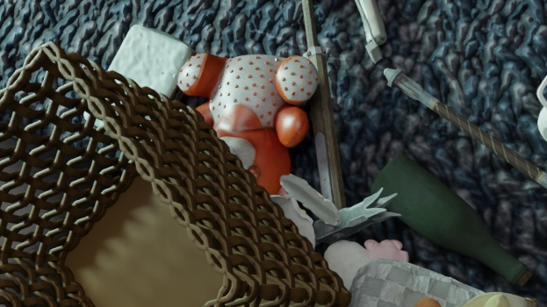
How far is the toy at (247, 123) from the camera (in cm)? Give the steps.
Opposite edges: (177, 84), (318, 84)
Actual size ≈ 14.7 cm
Apparent size = 318 - 177 = 141 px
Focal length ≈ 810 px
Distance from the camera = focal length × actual size / apparent size = 810 × 14.7 / 141 = 84.4 cm
